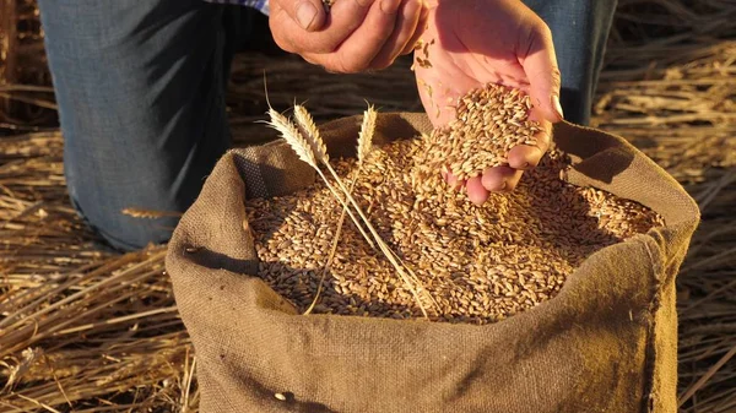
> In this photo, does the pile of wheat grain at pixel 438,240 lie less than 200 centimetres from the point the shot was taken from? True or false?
True.
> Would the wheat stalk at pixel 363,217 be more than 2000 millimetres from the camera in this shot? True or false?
False.
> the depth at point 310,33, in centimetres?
About 122 centimetres.
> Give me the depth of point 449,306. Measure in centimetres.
About 114 centimetres.
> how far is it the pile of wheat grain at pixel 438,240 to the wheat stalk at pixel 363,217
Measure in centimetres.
About 7 centimetres.
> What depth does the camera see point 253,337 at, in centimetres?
About 112 centimetres.
